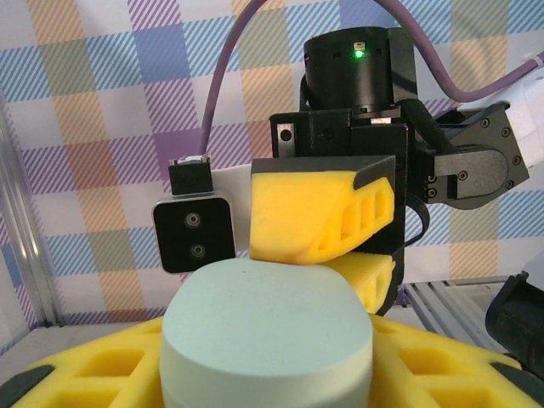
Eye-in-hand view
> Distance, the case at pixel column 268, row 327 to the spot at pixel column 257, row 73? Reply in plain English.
They're about 23 inches apart.
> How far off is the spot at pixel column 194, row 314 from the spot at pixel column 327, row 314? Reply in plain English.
Roughly 1 inch in a straight line.
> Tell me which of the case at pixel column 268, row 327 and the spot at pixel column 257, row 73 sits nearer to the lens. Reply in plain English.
The case at pixel column 268, row 327 is closest.
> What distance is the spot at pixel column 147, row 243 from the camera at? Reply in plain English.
About 26 inches.
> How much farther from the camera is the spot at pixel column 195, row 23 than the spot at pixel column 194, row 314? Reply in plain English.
That's about 20 inches.
